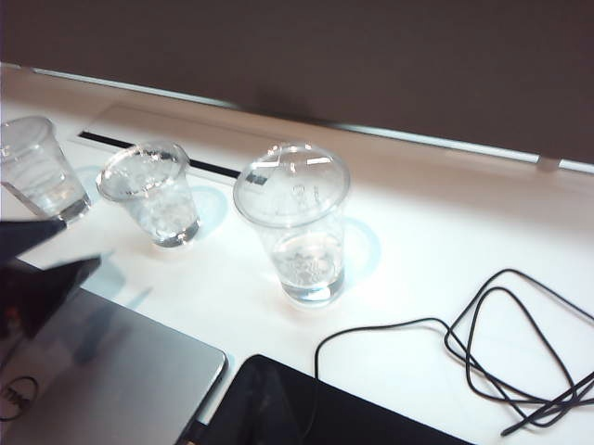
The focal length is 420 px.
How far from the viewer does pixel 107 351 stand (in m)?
0.40

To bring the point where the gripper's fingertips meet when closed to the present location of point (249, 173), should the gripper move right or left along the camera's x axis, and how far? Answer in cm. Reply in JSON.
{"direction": "left", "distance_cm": 3.6}

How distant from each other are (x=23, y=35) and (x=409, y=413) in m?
0.93

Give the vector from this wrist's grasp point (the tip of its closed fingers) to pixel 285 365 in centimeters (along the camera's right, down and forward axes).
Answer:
(-0.6, 9.4, 28.8)

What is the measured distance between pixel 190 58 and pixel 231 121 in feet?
0.36

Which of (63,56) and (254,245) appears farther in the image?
(63,56)

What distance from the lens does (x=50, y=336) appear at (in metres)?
0.43

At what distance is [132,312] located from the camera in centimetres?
43.0

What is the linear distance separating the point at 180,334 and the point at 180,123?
40.8cm

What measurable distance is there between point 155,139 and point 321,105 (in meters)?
0.28

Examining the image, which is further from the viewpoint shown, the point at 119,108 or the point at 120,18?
the point at 119,108

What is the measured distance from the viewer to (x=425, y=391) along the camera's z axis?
1.166 ft

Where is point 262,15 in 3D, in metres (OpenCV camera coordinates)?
(-0.049, -0.250, 0.514)

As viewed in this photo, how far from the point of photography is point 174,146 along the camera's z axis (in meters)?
0.46

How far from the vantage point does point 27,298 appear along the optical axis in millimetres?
345

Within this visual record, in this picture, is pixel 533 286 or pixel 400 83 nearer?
pixel 533 286

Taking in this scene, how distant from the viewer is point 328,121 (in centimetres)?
62.2

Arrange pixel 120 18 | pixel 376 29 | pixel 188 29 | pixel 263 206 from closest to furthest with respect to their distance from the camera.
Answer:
pixel 263 206 < pixel 376 29 < pixel 188 29 < pixel 120 18

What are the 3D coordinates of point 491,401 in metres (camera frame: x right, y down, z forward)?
(0.153, 0.146, 0.343)

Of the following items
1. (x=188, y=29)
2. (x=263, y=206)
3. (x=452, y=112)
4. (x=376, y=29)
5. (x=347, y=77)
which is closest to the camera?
(x=263, y=206)

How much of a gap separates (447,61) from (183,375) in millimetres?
406

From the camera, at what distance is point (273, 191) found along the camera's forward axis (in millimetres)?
340

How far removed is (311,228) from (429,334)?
160 mm

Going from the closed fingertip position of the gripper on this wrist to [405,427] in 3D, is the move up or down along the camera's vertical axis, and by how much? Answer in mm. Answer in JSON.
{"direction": "down", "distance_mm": 126}

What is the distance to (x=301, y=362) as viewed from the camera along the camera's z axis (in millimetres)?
390

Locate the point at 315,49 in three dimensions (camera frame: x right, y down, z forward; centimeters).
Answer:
(1.5, -20.9, 51.5)

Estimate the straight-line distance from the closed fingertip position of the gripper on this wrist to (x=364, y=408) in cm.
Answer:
28.6
